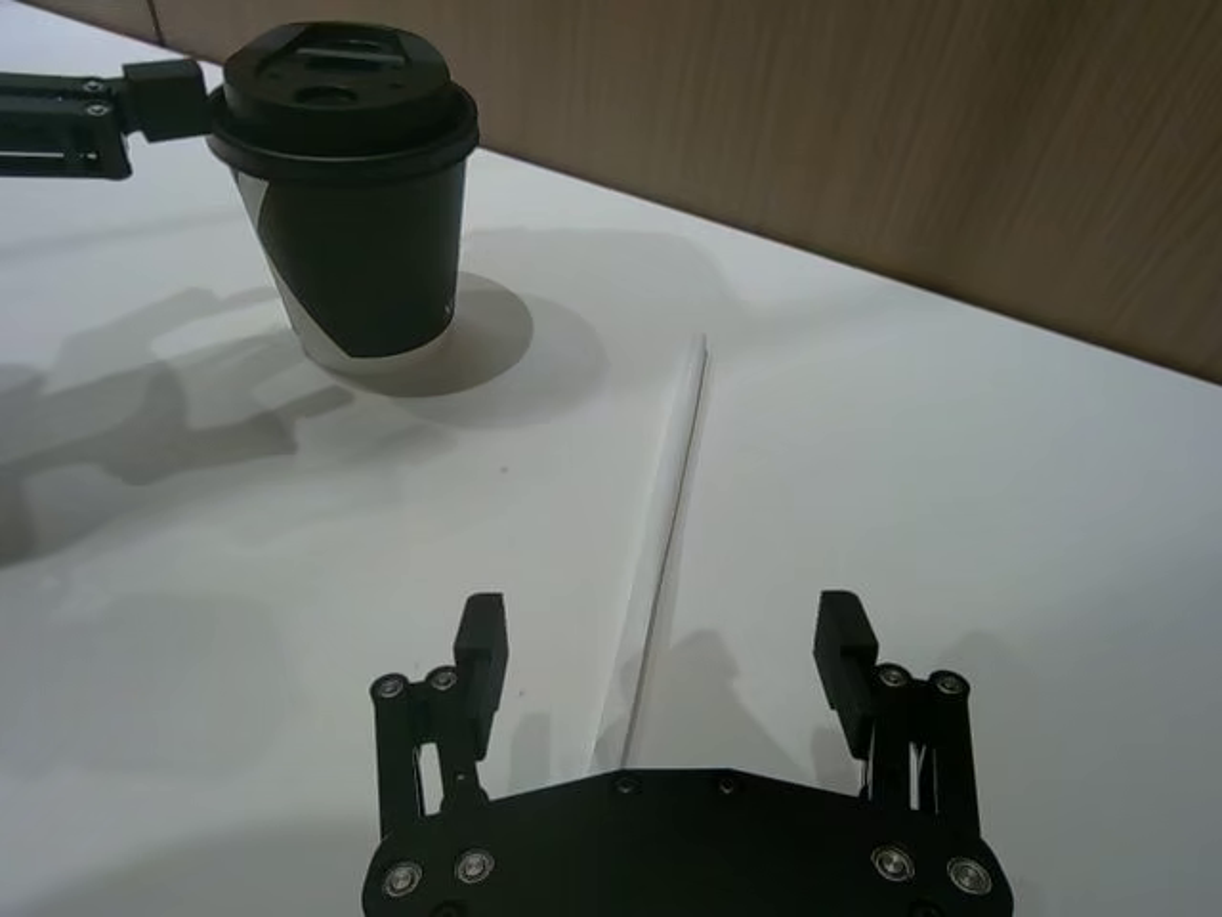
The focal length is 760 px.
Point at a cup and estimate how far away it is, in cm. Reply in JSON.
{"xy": [346, 132], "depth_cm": 22.3}
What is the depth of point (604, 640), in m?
0.221
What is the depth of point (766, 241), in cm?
40.4
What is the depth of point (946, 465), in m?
0.293
